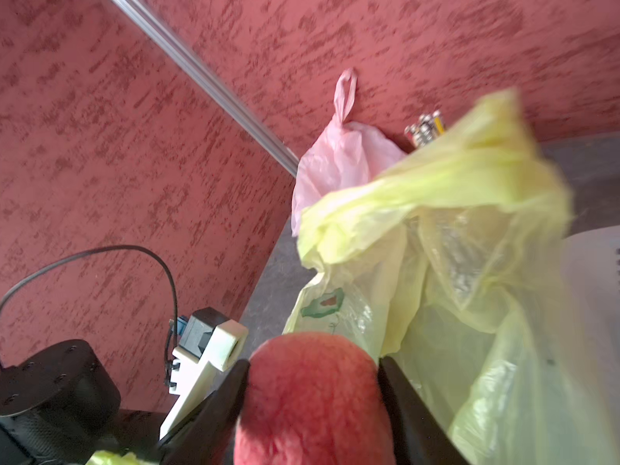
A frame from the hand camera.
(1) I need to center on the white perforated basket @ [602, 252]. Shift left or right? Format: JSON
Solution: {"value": "right"}
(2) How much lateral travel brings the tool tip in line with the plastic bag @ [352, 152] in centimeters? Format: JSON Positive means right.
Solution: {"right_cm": 7.9}
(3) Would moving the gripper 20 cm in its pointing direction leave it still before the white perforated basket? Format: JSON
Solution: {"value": false}
